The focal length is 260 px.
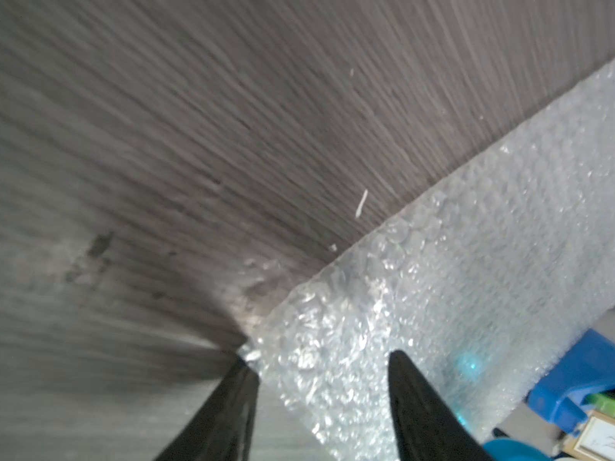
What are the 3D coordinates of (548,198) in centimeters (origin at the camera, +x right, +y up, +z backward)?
(13.0, 1.6, -13.2)

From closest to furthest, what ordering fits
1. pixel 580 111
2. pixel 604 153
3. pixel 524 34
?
pixel 524 34 < pixel 580 111 < pixel 604 153

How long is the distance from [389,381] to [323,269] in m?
0.047

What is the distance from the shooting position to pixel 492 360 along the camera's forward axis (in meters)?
0.191

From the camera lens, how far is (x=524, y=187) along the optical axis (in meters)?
0.119

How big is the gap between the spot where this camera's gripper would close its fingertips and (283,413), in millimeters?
29

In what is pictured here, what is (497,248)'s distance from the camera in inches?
5.14

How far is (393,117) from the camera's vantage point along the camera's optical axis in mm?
79

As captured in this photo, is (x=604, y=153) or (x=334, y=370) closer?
(x=334, y=370)

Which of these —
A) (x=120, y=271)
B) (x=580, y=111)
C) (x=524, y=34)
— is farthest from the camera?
(x=580, y=111)

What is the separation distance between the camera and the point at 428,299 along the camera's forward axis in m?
0.122

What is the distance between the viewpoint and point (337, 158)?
7.7 cm

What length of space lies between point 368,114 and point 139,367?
0.096m

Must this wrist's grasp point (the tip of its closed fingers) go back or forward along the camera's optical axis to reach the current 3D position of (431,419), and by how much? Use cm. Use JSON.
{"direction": "back", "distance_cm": 3.3}

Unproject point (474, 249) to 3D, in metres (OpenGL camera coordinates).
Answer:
(0.082, -0.008, -0.122)

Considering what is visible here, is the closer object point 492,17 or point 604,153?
point 492,17

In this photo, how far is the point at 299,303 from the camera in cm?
9.2

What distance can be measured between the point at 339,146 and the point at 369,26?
0.030 metres

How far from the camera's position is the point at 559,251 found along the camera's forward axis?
0.544 ft

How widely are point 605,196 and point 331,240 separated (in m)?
0.212

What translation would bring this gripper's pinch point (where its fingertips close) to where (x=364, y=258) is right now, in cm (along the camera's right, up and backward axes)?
(1.7, 3.7, 0.0)

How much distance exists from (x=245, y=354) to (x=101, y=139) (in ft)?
0.234

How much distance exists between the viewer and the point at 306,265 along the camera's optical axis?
0.088 meters

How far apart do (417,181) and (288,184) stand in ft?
0.165

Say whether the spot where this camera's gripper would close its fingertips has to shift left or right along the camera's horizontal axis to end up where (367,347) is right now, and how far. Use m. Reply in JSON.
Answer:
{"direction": "right", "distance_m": 0.022}

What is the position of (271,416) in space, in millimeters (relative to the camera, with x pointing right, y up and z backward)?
(-14, -69, -106)

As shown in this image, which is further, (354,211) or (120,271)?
(354,211)
